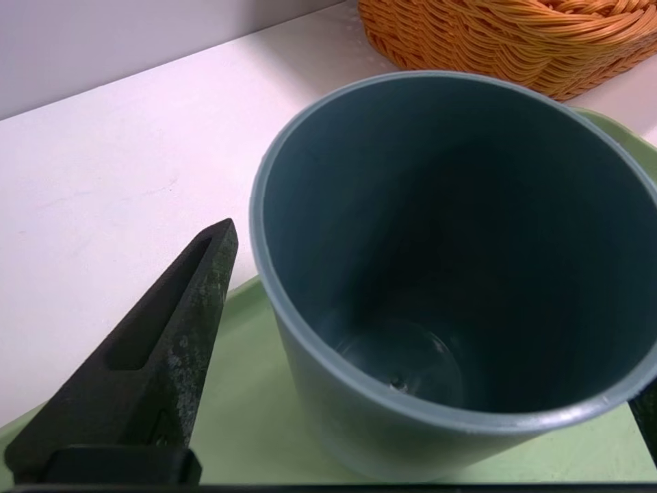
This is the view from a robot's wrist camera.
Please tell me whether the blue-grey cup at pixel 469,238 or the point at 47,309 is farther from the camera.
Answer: the point at 47,309
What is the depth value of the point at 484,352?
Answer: approximately 13.1 centimeters
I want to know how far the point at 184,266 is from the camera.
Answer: approximately 10.1 centimeters
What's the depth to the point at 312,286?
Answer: approximately 12.2 centimeters
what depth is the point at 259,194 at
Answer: approximately 7.2 centimeters
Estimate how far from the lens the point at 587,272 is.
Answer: approximately 8.3 centimeters
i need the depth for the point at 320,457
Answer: approximately 14.9 centimeters
